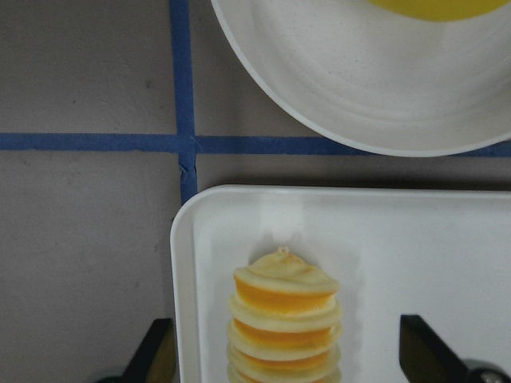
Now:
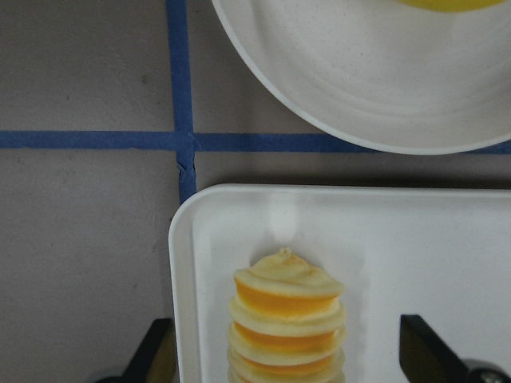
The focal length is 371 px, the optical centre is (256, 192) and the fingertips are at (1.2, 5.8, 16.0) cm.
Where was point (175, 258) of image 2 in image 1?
[176, 258]
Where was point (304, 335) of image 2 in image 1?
[301, 331]
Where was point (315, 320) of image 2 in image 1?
[312, 316]
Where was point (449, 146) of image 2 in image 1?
[440, 149]
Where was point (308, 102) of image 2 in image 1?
[305, 107]
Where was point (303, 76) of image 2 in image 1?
[301, 82]
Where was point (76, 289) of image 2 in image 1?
[79, 288]
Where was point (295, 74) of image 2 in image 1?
[292, 80]
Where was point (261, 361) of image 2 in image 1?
[260, 356]
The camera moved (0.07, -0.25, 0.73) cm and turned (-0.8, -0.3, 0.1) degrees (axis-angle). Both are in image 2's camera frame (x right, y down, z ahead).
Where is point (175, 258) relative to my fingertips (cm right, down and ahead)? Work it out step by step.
Same point in image 1: (176, 258)
Lens distortion: small
Without the rotation = (176, 258) rotated by (0.8, 0.3, -0.1) degrees = (178, 253)
Disparity in y = 253 - 258 = -5 px, too small to triangulate
Depth ≈ 21.0 cm
Right of the camera = (x - centre x) · depth / focal length = (175 - 256) · 21.0 / 371 = -4.6 cm
Down from the camera = (y - centre y) · depth / focal length = (258 - 192) · 21.0 / 371 = 3.7 cm
From the fingertips = (right, down, depth) - fingertips = (-4.6, 3.7, 21.0) - (1.2, 5.8, 16.0) = (-5.8, -2.1, 5.0) cm
Is that point where the fingertips would close? no
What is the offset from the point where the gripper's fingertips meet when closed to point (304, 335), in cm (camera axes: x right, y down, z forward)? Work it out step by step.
Same point in image 1: (301, 331)
Lens distortion: small
Without the rotation = (301, 331) rotated by (0.8, 0.3, -0.1) degrees = (303, 325)
Disparity in y = 325 - 335 = -10 px
Pixels from centre = 325 - 192 = 133 px
Depth = (focal length · move down - pixels from centre · move ahead) / disparity = (371 · (-0.25) - 133 · 0.73) / (-10) = (-92.75 - 97.09) / (-10) = -189.84 / (-10) = 19.0 cm
Right of the camera = (x - centre x) · depth / focal length = (304 - 256) · 19.0 / 371 = 2.5 cm
Down from the camera = (y - centre y) · depth / focal length = (335 - 192) · 19.0 / 371 = 7.3 cm
From the fingertips = (right, down, depth) - fingertips = (2.5, 7.3, 19.0) - (1.2, 5.8, 16.0) = (1.3, 1.5, 3.0) cm
Is that point where the fingertips would close? no
